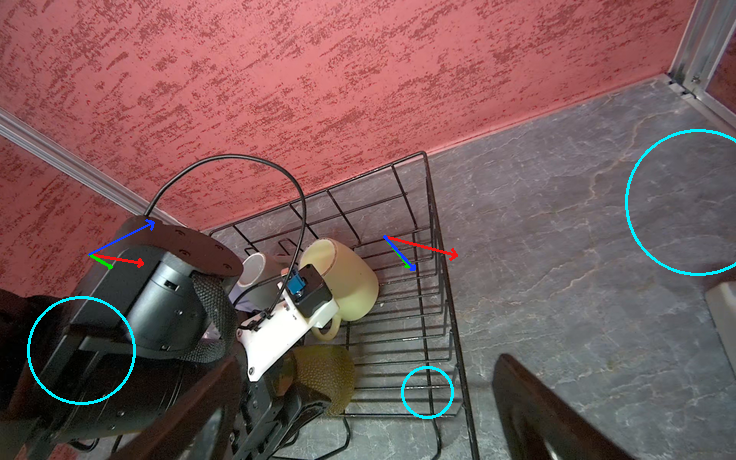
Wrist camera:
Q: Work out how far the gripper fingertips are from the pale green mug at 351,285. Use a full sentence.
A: The pale green mug at 351,285 sits 9.2 inches from the gripper's fingertips.
